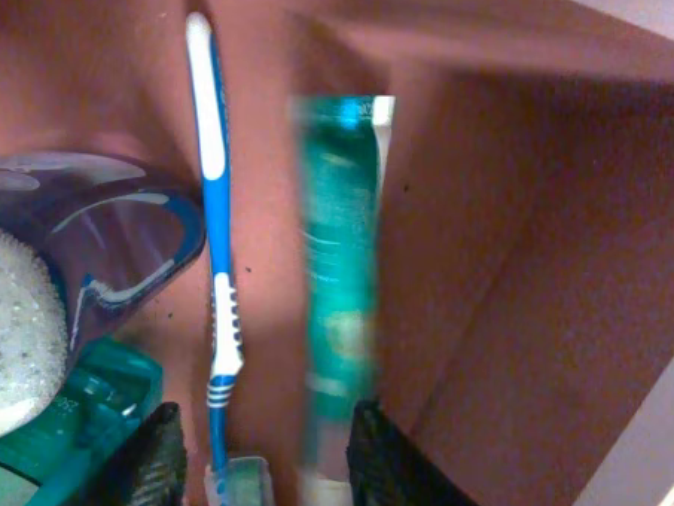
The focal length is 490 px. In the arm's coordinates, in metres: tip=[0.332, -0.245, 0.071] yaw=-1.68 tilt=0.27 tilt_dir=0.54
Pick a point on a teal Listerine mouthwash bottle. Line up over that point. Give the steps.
Teal Listerine mouthwash bottle: at (12, 478)
Going straight down, the gripper lands at: (304, 300)
Error right in the image ≈ -0.062 m
Error up in the image ≈ -0.024 m
Image right, in the arm's axes = (cos(yaw), sin(yaw)) = (cos(-1.68), sin(-1.68)) = (-0.109, -0.994)
Image up, in the arm's axes = (-sin(yaw), cos(yaw)) = (0.994, -0.109)
Move = error right * image right + error up * image up = -0.062 * (-0.109, -0.994) + (-0.024) * (0.994, -0.109) = (-0.017, 0.064) m
Target = tip + move = (0.332, -0.245) + (-0.017, 0.064) = (0.315, -0.181) m
Distance to move = sqrt((-0.017)^2 + 0.064^2) = 0.066 m
Lined up before the move (within 0.02 m)? 0.066 >= 0.02, so no
